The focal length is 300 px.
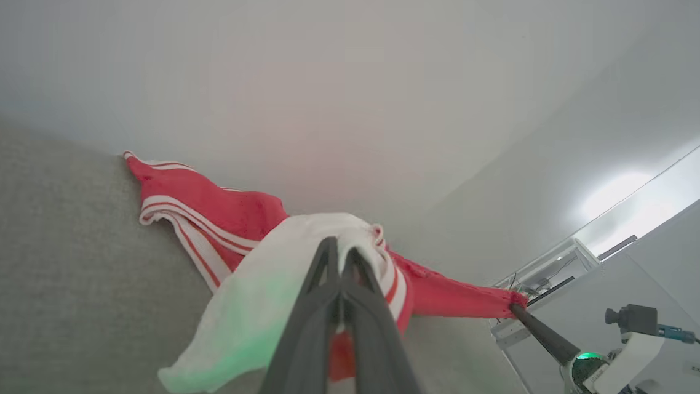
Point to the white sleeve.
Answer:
(258, 302)

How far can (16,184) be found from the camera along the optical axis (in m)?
0.169

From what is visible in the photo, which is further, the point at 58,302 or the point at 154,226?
the point at 154,226

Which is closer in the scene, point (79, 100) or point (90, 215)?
point (90, 215)

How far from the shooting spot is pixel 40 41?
256 millimetres

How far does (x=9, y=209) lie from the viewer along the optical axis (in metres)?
0.156

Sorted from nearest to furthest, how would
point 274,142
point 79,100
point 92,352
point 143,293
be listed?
point 92,352, point 143,293, point 79,100, point 274,142

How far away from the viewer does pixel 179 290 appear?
0.192 m

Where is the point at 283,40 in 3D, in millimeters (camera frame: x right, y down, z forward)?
(-75, -176, 337)

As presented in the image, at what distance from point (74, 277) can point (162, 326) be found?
0.174ft

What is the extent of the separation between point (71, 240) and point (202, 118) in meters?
0.228

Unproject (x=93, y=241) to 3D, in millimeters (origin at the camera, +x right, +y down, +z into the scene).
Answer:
(-156, 27, 177)

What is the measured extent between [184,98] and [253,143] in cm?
9.8

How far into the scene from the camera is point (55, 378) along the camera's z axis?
12.0cm

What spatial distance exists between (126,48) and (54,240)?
0.723ft

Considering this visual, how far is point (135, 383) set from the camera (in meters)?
0.139

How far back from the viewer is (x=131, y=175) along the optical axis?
0.240 meters

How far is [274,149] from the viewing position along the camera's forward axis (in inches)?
16.73
